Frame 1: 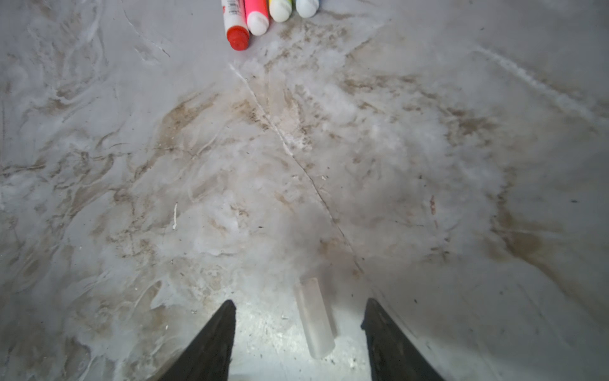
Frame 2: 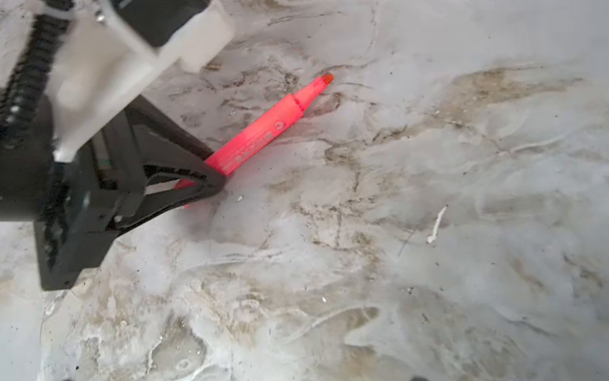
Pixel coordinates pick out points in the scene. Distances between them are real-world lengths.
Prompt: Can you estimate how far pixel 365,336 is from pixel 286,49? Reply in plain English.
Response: Between pixel 286,49 and pixel 365,336, the distance is 175 mm.

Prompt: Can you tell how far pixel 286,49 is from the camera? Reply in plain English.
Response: The z-distance from the camera to pixel 286,49 is 297 mm.

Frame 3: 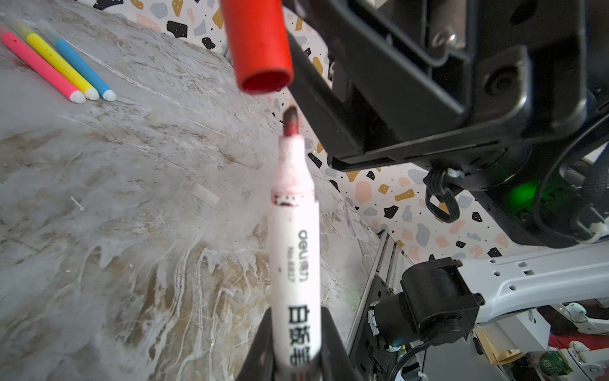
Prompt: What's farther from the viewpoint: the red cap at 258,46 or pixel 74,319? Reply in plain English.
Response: In terms of distance to the camera, between the red cap at 258,46 and pixel 74,319 the larger belongs to pixel 74,319.

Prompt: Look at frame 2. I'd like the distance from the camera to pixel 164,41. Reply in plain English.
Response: Along the camera's viewing axis, pixel 164,41 is 165 mm out.

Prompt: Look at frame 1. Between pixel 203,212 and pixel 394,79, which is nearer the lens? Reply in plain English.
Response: Between pixel 394,79 and pixel 203,212, the one more in the foreground is pixel 394,79.

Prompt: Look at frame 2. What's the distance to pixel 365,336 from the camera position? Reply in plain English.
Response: Relative to the camera, pixel 365,336 sits at a depth of 222 mm.

